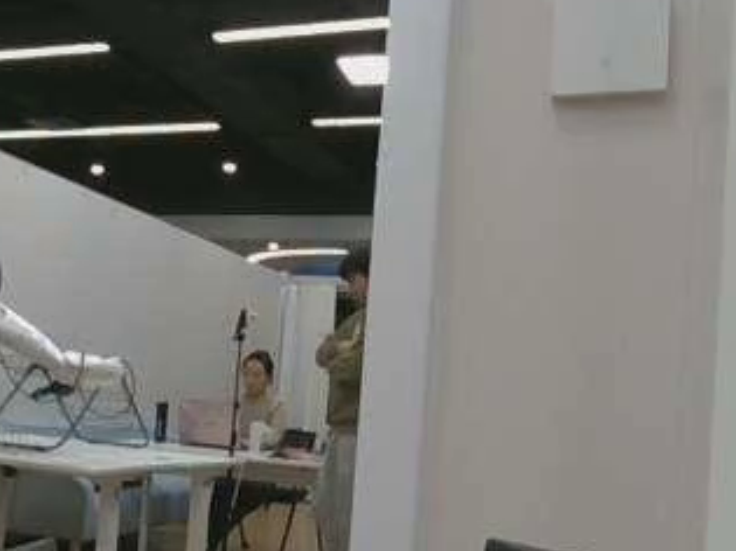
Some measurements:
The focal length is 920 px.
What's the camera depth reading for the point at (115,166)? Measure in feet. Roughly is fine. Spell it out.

Twenty-three feet.

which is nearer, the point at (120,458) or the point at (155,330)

The point at (120,458).

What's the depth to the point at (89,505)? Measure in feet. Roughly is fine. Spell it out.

Fourteen feet.

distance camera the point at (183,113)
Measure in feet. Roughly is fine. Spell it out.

Twenty-two feet.

